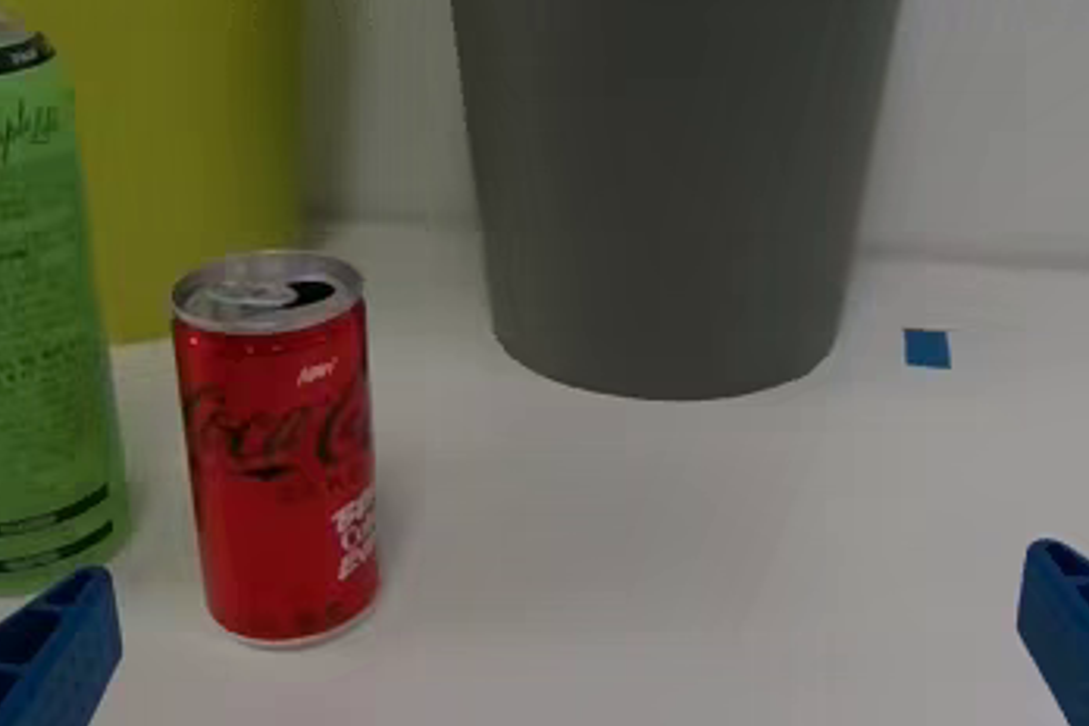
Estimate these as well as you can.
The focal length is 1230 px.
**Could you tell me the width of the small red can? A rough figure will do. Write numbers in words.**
Five centimetres.

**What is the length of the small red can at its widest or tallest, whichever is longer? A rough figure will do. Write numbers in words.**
Eleven centimetres.

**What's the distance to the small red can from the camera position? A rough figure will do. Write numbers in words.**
Thirty-three centimetres.

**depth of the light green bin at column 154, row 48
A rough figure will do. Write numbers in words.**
Forty-nine centimetres.

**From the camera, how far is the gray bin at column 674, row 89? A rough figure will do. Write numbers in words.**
Forty-four centimetres.

